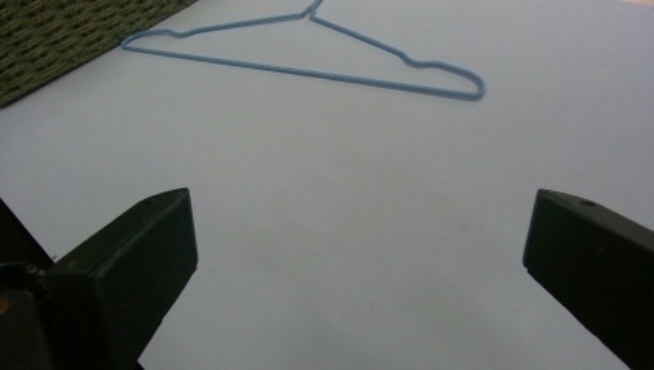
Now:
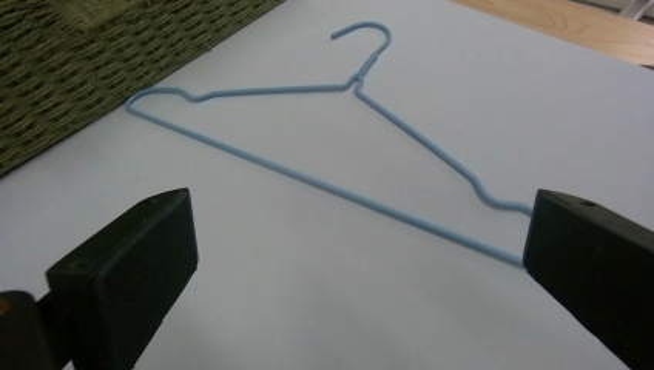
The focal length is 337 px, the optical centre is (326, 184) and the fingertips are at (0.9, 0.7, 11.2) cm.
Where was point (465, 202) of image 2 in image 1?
[395, 68]
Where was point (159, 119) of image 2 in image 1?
[152, 50]
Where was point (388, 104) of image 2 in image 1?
[337, 21]
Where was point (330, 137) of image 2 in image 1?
[293, 45]
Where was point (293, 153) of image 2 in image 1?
[266, 57]
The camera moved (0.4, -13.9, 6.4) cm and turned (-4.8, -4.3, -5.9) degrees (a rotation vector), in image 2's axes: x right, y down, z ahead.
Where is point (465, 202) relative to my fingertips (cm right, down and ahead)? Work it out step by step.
Match in image 1: (395, 68)
Lens distortion: small
Corrected for the turn = (395, 68) rotated by (4.8, 4.3, 5.9) degrees = (438, 42)
Shift in y = 42 - 202 = -160 px
Pixels from centre = 42 - 184 = -142 px
Depth = (focal length * move down - pixels from centre * move ahead) / shift = (337 * (-13.9) - (-142) * 6.4) / (-160) = (-4684.3 - (-908.8)) / (-160) = -3775.5 / (-160) = 23.6 cm
Right of the camera = (x - centre x) * depth / focal length = (465 - 326) * 23.6 / 337 = 9.7 cm
Down from the camera = (y - centre y) * depth / focal length = (202 - 184) * 23.6 / 337 = 1.3 cm
Offset = (right, down, depth) - fingertips = (9.7, 1.3, 23.6) - (0.9, 0.7, 11.2) = (8.8, 0.6, 12.4) cm
Is that point where the fingertips would close? no
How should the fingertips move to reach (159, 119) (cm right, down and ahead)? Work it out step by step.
Match in image 1: (152, 50)
Lens distortion: small
Corrected for the turn = (152, 50) rotated by (4.8, 4.3, 5.9) degrees = (193, 5)
Shift in y = 5 - 119 = -114 px
Pixels from centre = 5 - 184 = -179 px
Depth = (focal length * move down - pixels from centre * move ahead) / shift = (337 * (-13.9) - (-179) * 6.4) / (-114) = (-4684.3 - (-1145.6)) / (-114) = -3538.7 / (-114) = 31.0 cm
Right of the camera ~ -15.5 cm
Down from the camera ~ -6.1 cm
Offset = (right, down, depth) - fingertips = (-15.5, -6.1, 31.0) - (0.9, 0.7, 11.2) = (-16.4, -6.8, 19.8) cm
Is that point where the fingertips would close? no
